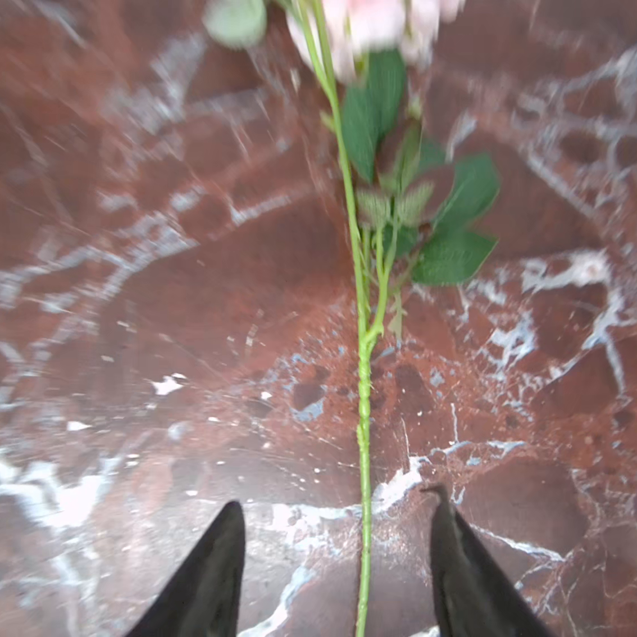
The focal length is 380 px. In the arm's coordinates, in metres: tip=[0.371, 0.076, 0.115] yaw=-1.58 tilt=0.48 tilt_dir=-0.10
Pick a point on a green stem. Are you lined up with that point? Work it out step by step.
Green stem: pixel (363, 430)
Spot straight below the gripper: (327, 404)
Error right in the image ≈ 0.019 m
Error up in the image ≈ -0.013 m
Image right, in the arm's axes = (cos(yaw), sin(yaw)) = (cos(-1.58), sin(-1.58)) = (-0.009, -1.000)
Image up, in the arm's axes = (-sin(yaw), cos(yaw)) = (1.000, -0.009)
Move = error right × image right + error up × image up = 0.019 × (-0.009, -1.000) + (-0.013) × (1.000, -0.009) = (-0.013, -0.019) m
Target = tip + move = (0.371, 0.076) + (-0.013, -0.019) = (0.358, 0.057) m
Distance to move = √((-0.013)² + (-0.019)²) = 0.023 m
Lined up (within 0.02 m)? 0.023 ≥ 0.02, so no
